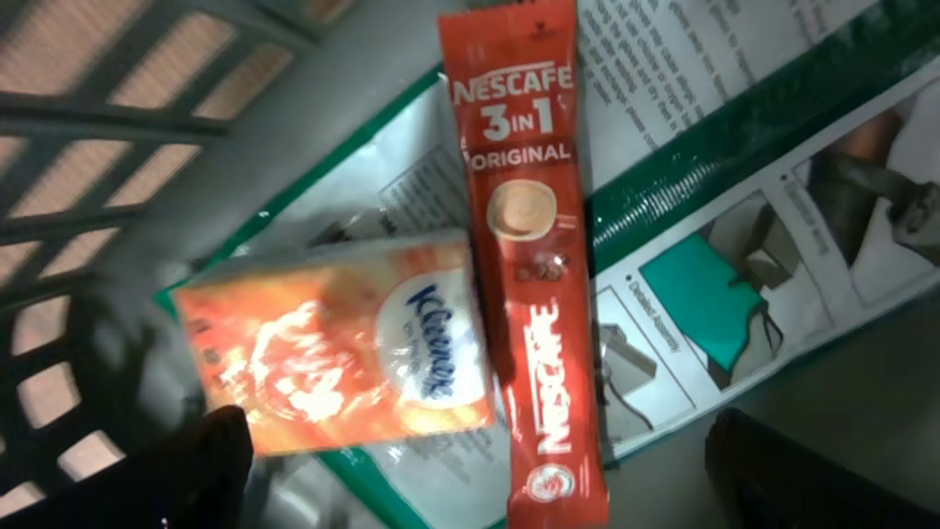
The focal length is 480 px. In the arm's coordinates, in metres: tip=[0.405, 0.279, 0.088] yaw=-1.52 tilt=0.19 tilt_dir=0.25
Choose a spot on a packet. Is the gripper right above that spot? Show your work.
Packet: pixel (338, 338)
Where the gripper would land: (474, 367)
Error right in the picture ≈ -0.034 m
Error up in the picture ≈ 0.008 m
Picture right, in the arm's axes = (cos(yaw), sin(yaw)) = (cos(-1.52), sin(-1.52)) = (0.051, -0.999)
Picture up, in the arm's axes = (-sin(yaw), cos(yaw)) = (0.999, 0.051)
Move = error right × picture right + error up × picture up = -0.034 × (0.051, -0.999) + 0.008 × (0.999, 0.051) = (0.006, 0.034) m
Target = tip + move = (0.405, 0.279) + (0.006, 0.034) = (0.411, 0.313) m
Length of the move = √(0.006² + 0.034²) = 0.035 m
Lined up (within 0.02 m)? 0.035 ≥ 0.02, so no
